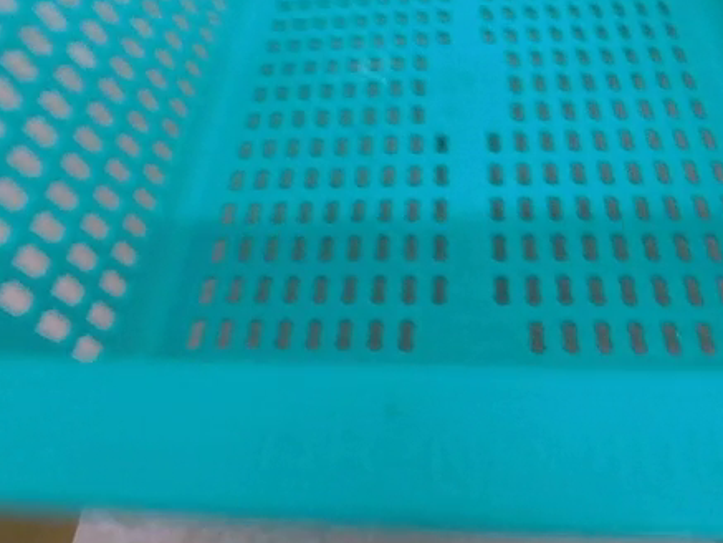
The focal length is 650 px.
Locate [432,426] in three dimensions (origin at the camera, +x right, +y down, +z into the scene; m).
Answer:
(0.008, 0.018, 0.075)

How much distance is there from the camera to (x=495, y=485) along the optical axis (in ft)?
0.232

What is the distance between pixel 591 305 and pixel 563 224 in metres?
0.031

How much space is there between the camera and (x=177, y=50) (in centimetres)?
24.5

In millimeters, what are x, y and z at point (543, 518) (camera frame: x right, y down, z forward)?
(19, 26, 68)

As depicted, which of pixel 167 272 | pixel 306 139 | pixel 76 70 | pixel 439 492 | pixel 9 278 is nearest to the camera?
pixel 439 492

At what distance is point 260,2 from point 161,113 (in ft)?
0.317

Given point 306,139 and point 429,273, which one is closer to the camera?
point 429,273

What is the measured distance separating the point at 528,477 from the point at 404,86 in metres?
0.208

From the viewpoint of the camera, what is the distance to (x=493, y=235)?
0.214m

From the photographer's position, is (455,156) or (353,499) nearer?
(353,499)

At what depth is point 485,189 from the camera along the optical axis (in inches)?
8.82

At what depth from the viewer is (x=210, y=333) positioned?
0.210 meters

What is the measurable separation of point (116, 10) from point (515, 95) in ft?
0.484

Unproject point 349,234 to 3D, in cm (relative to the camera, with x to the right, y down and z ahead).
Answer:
(-0.4, -1.3, 22.2)

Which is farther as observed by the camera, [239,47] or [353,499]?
[239,47]

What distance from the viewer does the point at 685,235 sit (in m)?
0.203

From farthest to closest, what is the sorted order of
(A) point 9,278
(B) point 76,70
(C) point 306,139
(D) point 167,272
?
(C) point 306,139, (D) point 167,272, (B) point 76,70, (A) point 9,278

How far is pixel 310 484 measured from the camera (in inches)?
2.88

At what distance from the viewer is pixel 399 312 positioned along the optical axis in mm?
205

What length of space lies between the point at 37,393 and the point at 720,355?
175 mm

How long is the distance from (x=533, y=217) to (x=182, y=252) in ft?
0.396

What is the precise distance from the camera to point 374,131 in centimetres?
24.5
